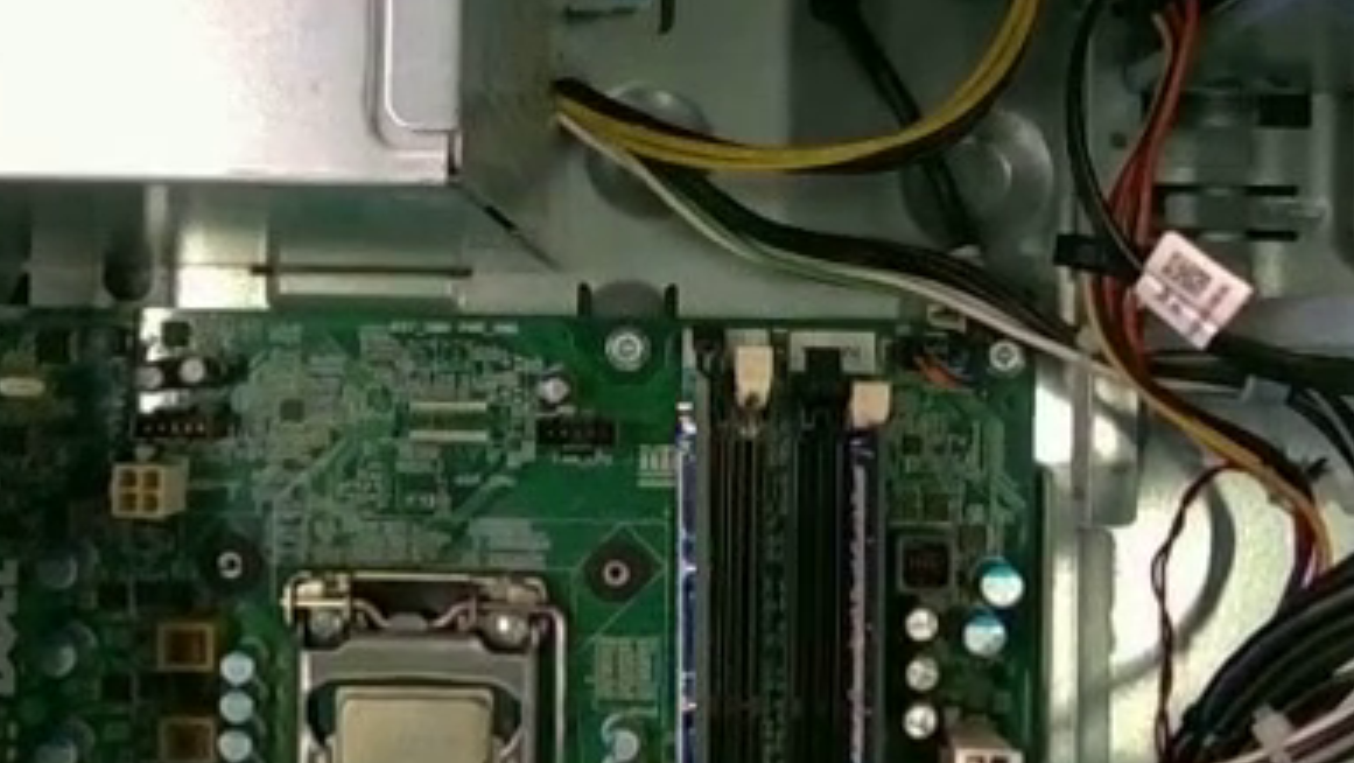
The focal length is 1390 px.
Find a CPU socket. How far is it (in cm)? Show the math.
Location: (421, 663)
Edges: (299, 749), (533, 749)
Span in pixels = 533 - 299 = 234 px
True span ≈ 4.4 cm
Depth = focal length * true span / span in pixels = 1390 * 4.4 / 234 = 26.1 cm
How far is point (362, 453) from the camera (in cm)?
26.9
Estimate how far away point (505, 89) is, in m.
0.166
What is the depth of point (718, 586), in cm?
26.0
